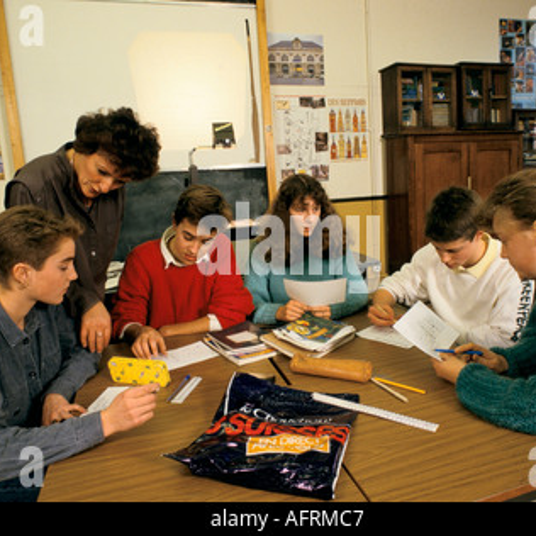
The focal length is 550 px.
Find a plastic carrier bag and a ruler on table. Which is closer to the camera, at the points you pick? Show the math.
Plastic carrier bag: at (272, 440), depth ≈ 106.8 cm
Ruler on table: at (375, 413), depth ≈ 120.6 cm
Comparison: 106.8 < 120.6
Closer to the camera: plastic carrier bag
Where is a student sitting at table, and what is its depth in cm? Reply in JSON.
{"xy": [182, 279], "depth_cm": 196.8}
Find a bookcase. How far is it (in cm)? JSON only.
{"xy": [441, 141], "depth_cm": 391.9}
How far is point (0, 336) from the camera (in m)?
1.291
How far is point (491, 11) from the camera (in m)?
4.413
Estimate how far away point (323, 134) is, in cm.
398.9
